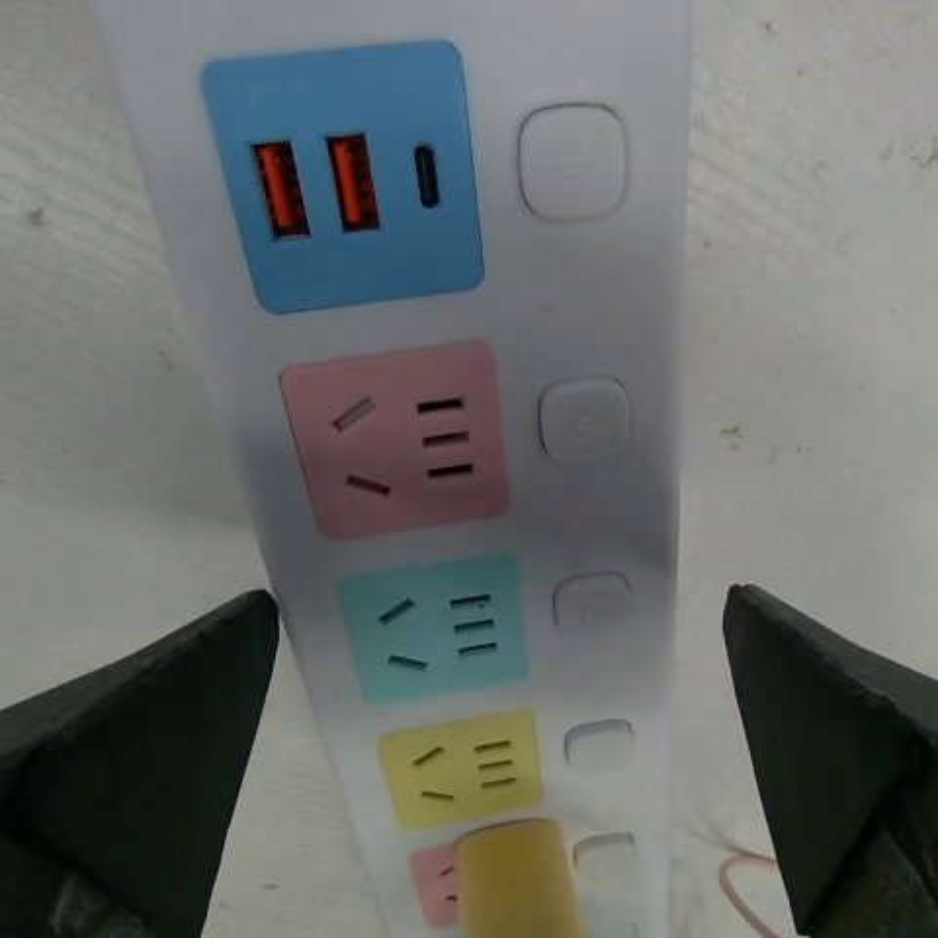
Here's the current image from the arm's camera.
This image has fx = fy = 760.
**Question:** How far off is the yellow outlet at (464, 770) from the hand's fingertips in mm? A rough figure will do.
**Answer:** 46

**Question:** If I wanted my jaws lined up with the socket at (395, 430), how far would I slide sideways in mm? A rough figure will do. Count left as positive.
**Answer:** 16

**Question:** How far ahead of the fingertips, along the approach axis, is the socket at (395, 430) in mm? A rough figure will do.
**Answer:** 7

**Question:** What about the yellow plug at (516, 890), within 100 mm of the jaw tips? Write 1 for yes and 0 for no.
**Answer:** 1

